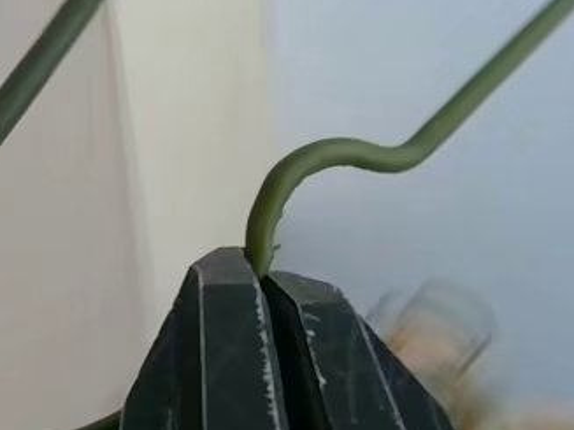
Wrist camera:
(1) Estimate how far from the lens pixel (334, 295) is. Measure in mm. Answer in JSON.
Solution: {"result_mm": 82}
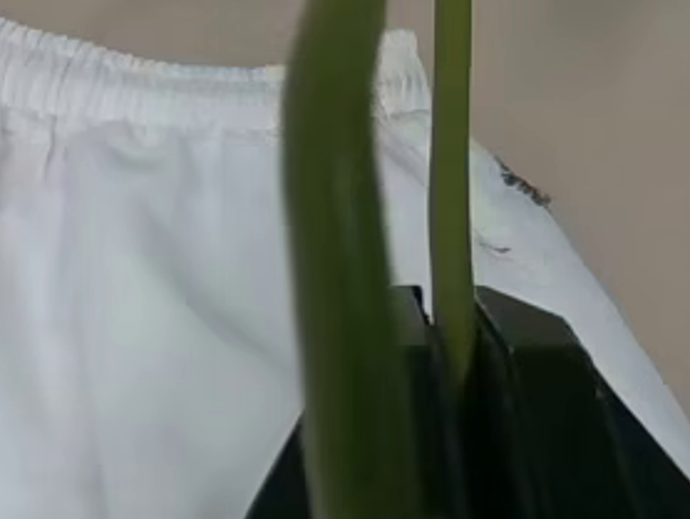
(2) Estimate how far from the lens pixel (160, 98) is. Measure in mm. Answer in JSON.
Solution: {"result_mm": 237}
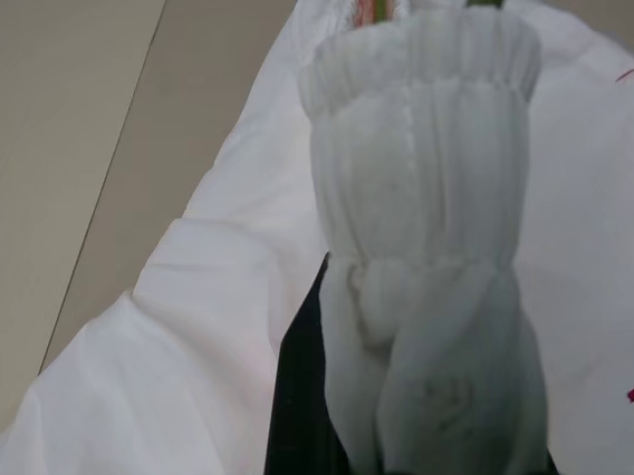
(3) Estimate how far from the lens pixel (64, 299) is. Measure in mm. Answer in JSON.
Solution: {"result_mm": 269}
